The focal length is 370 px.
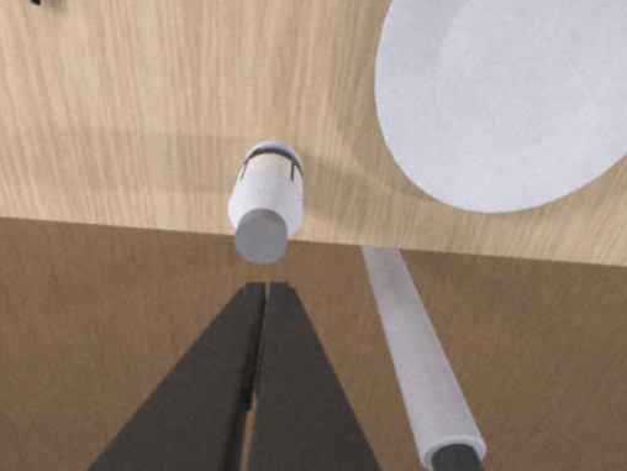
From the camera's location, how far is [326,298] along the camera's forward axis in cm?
132.8

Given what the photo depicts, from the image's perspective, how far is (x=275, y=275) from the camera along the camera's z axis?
1270 mm

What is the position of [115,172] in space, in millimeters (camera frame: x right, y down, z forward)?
(-169, -54, 317)

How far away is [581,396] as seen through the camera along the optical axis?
5.415 feet

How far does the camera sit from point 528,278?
1316 mm

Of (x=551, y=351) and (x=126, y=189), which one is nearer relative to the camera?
(x=126, y=189)

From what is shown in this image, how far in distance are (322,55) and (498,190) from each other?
186 mm

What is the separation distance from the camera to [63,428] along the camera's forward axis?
5.356 feet

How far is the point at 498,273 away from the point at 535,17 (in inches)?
46.42

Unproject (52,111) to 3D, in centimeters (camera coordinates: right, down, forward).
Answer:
(-20.4, -9.6, 29.1)

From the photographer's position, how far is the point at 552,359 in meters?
1.52

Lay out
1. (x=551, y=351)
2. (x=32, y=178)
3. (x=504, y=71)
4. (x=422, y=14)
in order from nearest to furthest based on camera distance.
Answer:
1. (x=422, y=14)
2. (x=504, y=71)
3. (x=32, y=178)
4. (x=551, y=351)

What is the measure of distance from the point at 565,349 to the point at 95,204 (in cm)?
175.3

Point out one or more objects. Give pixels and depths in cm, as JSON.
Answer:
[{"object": "bottle", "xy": [267, 202], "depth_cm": 22.1}, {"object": "plate", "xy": [505, 95], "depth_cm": 29.3}]

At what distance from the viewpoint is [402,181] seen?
33.0cm

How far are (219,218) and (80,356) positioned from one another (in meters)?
1.43

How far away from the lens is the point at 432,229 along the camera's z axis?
35.5cm

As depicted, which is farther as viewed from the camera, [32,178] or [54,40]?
[32,178]
